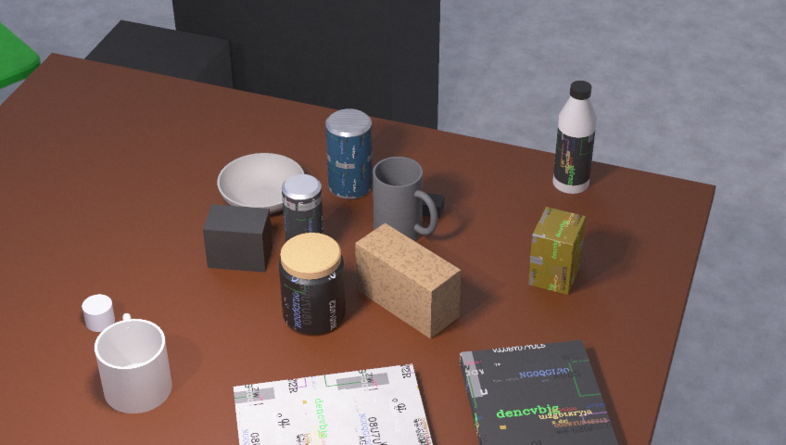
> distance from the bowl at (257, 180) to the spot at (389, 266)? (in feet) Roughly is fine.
1 foot.
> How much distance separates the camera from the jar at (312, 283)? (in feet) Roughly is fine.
6 feet.
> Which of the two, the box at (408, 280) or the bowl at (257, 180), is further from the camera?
The bowl.
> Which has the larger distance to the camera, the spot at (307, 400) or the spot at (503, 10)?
The spot at (503, 10).
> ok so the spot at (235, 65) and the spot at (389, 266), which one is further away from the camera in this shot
The spot at (235, 65).
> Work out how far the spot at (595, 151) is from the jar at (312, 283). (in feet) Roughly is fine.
6 feet.
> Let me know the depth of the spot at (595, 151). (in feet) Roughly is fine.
11 feet.
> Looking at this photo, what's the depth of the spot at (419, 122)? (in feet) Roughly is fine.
10 feet.
